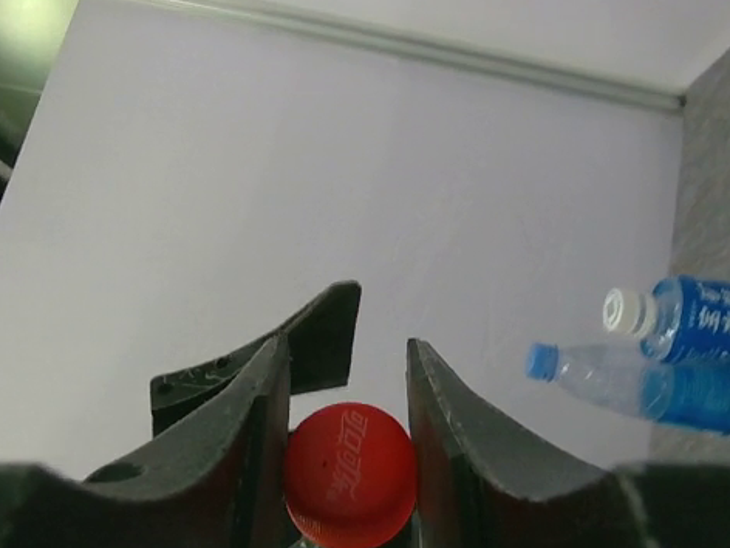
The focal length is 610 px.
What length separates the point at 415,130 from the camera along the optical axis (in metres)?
0.899

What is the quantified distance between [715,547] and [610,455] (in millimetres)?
870

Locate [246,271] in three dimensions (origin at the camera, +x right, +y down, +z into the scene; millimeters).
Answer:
(-166, -4, 848)

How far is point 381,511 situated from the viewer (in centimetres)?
11.9

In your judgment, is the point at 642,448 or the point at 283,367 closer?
the point at 283,367

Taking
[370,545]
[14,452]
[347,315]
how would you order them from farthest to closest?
[14,452]
[347,315]
[370,545]

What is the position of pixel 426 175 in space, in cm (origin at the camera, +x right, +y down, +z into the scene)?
(8.9, -14.4, 88.6)

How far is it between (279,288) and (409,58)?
0.404 metres

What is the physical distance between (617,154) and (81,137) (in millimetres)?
797

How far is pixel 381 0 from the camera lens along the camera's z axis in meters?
0.849

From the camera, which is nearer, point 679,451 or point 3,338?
point 679,451

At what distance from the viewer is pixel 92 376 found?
81.2 centimetres

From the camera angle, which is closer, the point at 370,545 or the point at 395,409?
the point at 370,545

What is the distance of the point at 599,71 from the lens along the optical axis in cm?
89.3

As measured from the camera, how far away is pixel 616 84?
89.9 cm

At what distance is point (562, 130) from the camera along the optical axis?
90.7cm

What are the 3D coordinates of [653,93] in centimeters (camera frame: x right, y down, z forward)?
(43.0, -26.9, 89.9)

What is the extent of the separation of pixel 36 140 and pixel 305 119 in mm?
398

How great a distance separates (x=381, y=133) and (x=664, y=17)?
0.398 meters

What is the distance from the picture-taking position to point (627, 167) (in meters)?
0.897

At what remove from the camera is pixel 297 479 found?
12.1 cm

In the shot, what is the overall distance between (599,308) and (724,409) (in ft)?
1.166

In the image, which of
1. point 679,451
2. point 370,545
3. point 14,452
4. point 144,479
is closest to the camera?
point 144,479
